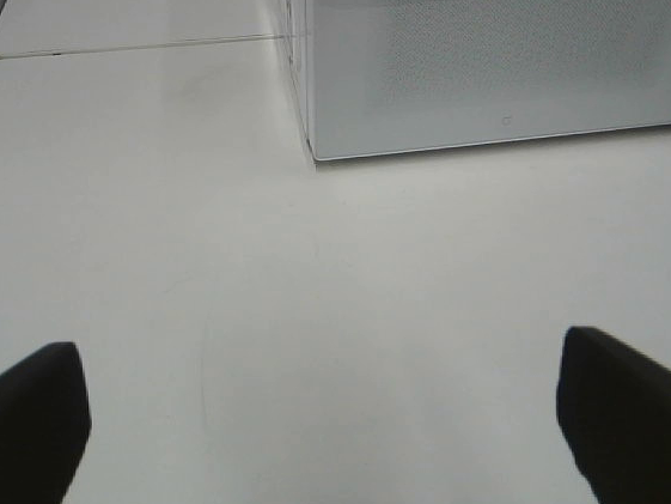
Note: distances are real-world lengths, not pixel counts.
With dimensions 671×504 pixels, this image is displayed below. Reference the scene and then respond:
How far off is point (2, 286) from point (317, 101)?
29.0cm

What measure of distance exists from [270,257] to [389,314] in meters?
0.11

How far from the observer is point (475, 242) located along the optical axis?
1.615 ft

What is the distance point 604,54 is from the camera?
0.50 meters

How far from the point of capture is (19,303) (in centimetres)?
45.0

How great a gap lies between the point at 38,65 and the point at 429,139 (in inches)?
18.03

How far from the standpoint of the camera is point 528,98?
52.4 centimetres

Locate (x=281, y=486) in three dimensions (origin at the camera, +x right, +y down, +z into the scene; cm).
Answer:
(-3.3, 14.0, 36.5)

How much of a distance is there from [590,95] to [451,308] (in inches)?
9.67

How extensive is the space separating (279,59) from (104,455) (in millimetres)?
465

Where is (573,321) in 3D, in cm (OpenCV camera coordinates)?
(17.3, 5.0, 44.3)

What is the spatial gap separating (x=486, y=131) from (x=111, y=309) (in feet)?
1.18

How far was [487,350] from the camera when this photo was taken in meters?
0.43

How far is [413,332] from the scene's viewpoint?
436 millimetres

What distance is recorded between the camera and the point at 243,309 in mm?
448

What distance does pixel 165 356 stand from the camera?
16.62 inches

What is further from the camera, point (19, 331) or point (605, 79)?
point (605, 79)

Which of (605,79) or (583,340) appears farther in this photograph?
(605,79)

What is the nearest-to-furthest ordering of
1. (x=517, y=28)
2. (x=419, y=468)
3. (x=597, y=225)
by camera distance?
(x=419, y=468) < (x=517, y=28) < (x=597, y=225)

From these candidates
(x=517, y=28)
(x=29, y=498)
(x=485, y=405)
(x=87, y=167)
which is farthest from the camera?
(x=87, y=167)

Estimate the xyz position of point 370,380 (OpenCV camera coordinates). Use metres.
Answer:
(0.024, 0.087, 0.411)

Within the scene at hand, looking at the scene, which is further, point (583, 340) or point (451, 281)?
point (451, 281)

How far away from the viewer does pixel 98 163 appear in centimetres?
55.5
